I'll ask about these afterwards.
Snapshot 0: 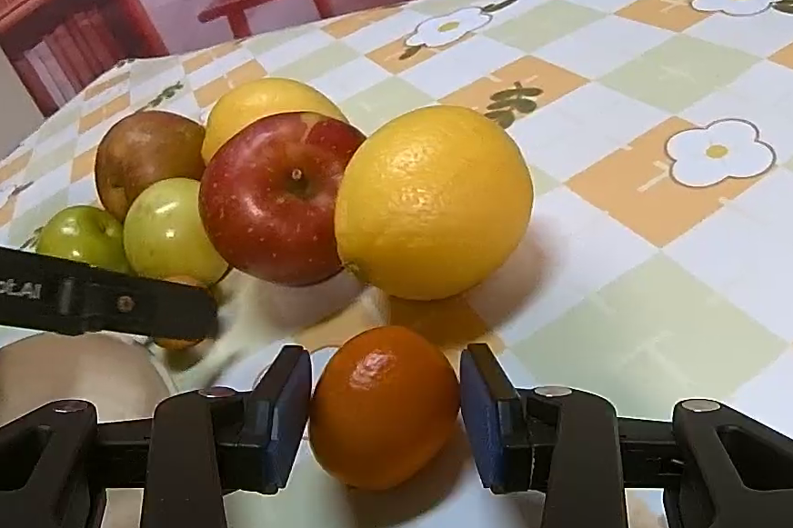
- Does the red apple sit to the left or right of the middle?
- left
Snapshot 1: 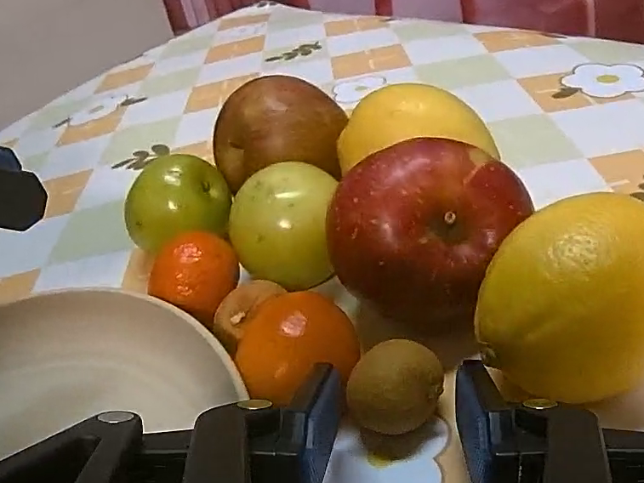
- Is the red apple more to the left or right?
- right
